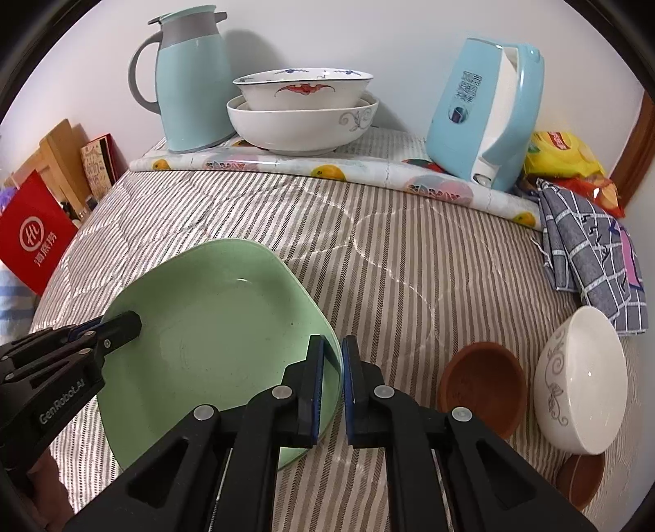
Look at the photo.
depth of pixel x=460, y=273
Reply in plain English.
Close to 210 mm.
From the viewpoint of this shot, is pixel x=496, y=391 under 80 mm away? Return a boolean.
false
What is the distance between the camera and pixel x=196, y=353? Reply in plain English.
I'd say 139 mm.
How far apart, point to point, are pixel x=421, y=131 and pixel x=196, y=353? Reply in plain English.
About 448 mm apart.
